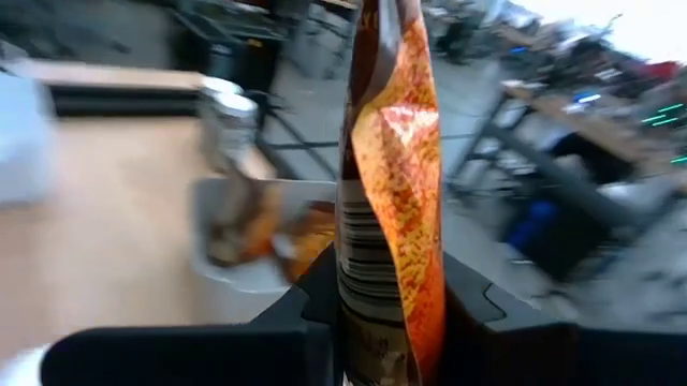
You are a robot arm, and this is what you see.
- From the camera's point of view, is point (x=209, y=156) more than 0.2 meters away? Return a boolean.
- True
- From the camera's point of view, is the packet seen at (x=386, y=150) more than 0.1 meters away? Return a boolean.
- False
- From the camera's point of view, is point (x=212, y=69) more than 4 meters away? Return a boolean.
- False
- From the camera's point of view, is point (x=160, y=174) more than 0.7 meters away? Return a boolean.
- False
- From the camera's point of view, is point (x=266, y=104) more than 0.3 meters away? Return a boolean.
- True
- From the camera's point of view, is point (x=140, y=245) more than 0.92 meters away? Return a boolean.
- False
